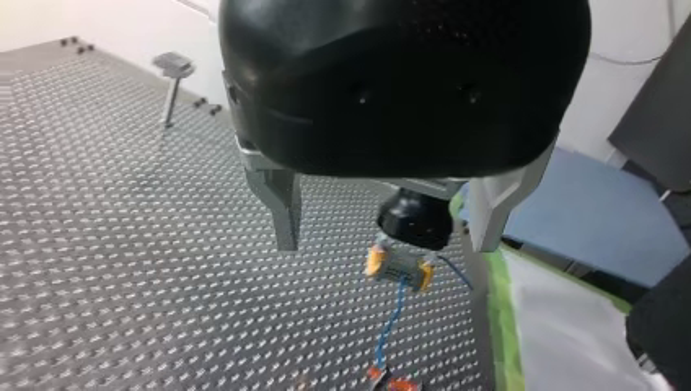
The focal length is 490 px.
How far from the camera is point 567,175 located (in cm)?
122.9

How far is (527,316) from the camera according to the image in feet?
2.474

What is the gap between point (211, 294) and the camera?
1.686 ft

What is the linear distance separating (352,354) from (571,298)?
0.517 meters

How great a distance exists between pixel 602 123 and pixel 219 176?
4.104 feet

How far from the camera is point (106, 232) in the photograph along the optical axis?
52.4 centimetres

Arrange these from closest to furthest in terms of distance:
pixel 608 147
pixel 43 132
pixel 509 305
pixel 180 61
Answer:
pixel 43 132 → pixel 180 61 → pixel 509 305 → pixel 608 147

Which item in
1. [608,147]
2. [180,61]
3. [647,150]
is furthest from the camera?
[608,147]

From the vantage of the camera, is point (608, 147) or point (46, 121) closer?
point (46, 121)

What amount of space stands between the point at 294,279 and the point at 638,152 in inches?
48.07

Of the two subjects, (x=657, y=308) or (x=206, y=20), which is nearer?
(x=657, y=308)

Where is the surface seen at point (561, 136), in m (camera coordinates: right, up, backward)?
(0.642, 0.229, -1.518)

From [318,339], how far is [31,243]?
29.3 centimetres

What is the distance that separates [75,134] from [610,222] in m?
1.056

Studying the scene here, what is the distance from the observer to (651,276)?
1005mm

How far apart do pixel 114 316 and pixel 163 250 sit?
109mm

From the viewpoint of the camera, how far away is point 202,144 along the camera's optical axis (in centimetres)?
76.3

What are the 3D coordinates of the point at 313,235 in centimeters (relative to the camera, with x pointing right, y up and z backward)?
(-5.2, -3.4, -68.5)

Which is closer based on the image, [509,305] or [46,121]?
[46,121]

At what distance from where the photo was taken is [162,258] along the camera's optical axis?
1.729 feet

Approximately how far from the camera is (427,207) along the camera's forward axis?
1.315ft

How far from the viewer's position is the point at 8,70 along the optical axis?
2.284 feet

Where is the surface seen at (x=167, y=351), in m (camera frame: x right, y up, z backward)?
(-0.163, -0.124, -0.439)
